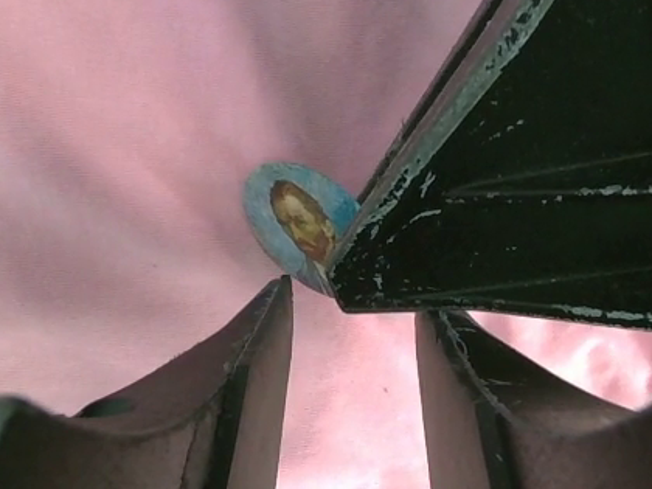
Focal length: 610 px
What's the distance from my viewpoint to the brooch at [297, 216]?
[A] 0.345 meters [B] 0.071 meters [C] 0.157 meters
C
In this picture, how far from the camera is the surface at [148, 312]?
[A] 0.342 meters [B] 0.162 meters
B
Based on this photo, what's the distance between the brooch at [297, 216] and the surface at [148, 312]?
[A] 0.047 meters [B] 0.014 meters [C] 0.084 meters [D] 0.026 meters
A
